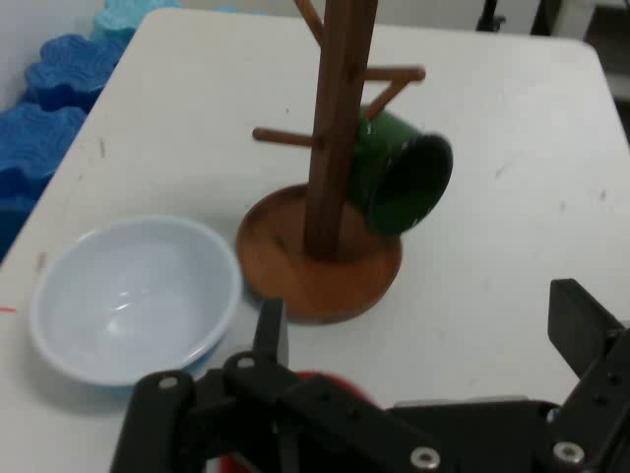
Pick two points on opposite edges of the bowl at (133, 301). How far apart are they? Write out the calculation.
Physical size ≈ 14.7 cm
Opposite edges: (30, 330), (240, 275)
Size in the image = √((240 - 30)² + (330 - 275)²) = 217 px
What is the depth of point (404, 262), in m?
0.54
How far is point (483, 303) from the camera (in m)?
0.52
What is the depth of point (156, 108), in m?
0.66
